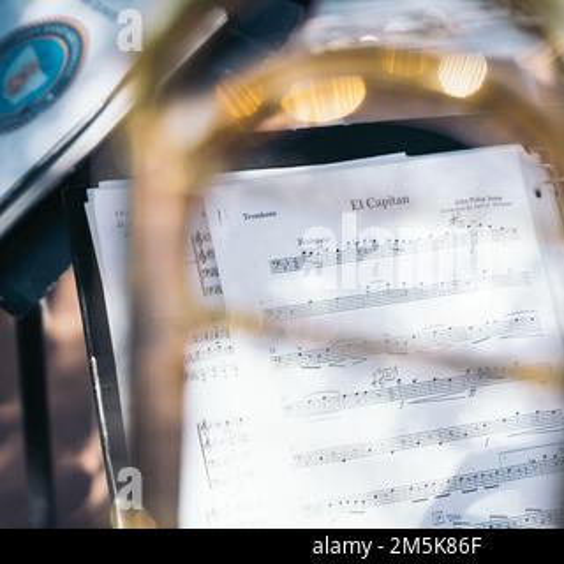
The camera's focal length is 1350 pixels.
The camera sees the sheet music page located at (x=390, y=351) at a depth of 85 centimetres.
From the viewpoint of this photo, the spot at pixel (x=406, y=295) is 86 centimetres away.
The sheet music page located at (x=390, y=351) and the spot at pixel (x=406, y=295) sit about 4 centimetres from each other.
The spot at pixel (x=448, y=208) sits 87 centimetres from the camera.
The camera is separated from the spot at pixel (x=138, y=381) by 83 centimetres.
Seen from the camera, the spot at pixel (x=418, y=247) lies at a depth of 86 centimetres.
